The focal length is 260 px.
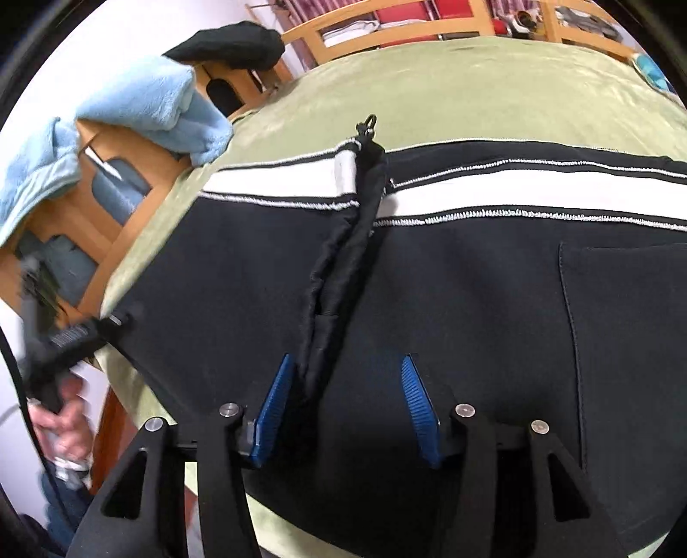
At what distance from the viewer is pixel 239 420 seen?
2.75 inches

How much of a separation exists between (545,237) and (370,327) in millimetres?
115

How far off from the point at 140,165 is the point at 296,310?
705mm

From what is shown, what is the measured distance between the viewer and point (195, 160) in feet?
1.833

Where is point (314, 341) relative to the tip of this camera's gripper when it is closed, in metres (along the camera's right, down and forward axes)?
(-0.019, -0.012, 0.004)

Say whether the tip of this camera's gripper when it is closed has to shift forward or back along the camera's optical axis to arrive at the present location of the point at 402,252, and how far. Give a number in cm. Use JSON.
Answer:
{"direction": "forward", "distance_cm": 2.2}

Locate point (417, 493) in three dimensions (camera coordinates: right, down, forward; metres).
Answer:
(0.029, 0.085, 0.085)

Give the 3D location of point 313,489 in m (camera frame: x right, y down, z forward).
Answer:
(-0.017, 0.093, 0.099)

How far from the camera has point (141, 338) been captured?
16.2 cm

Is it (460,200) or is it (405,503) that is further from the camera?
(460,200)

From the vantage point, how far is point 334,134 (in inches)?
12.68

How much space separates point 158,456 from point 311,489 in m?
0.079

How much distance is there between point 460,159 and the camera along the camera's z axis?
0.172m

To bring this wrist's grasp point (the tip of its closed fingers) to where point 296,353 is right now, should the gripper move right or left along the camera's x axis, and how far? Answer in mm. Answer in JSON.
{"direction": "left", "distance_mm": 29}

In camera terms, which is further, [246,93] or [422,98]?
[246,93]

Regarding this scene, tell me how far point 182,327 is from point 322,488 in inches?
5.59

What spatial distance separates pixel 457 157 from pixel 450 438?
19.1 cm

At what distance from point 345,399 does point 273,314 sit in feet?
0.215

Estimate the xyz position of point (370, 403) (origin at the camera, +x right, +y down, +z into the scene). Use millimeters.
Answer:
(10, 52, 116)

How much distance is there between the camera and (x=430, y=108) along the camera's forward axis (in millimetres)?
276

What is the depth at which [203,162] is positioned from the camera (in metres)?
0.558

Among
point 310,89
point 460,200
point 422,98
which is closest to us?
point 460,200

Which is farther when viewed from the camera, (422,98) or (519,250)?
(422,98)

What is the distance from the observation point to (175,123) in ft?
1.497

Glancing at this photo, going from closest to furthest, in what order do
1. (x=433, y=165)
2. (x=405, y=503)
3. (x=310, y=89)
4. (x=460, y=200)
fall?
1. (x=405, y=503)
2. (x=460, y=200)
3. (x=433, y=165)
4. (x=310, y=89)

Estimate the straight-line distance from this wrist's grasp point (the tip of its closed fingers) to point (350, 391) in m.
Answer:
0.013

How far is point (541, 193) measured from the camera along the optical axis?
130 millimetres
